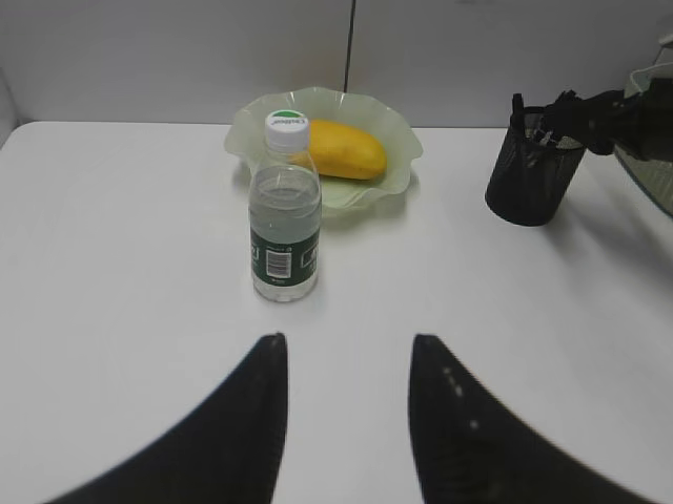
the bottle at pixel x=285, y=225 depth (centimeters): 41
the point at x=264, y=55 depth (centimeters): 62
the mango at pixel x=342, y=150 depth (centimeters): 56
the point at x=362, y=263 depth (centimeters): 51
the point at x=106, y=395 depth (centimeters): 39
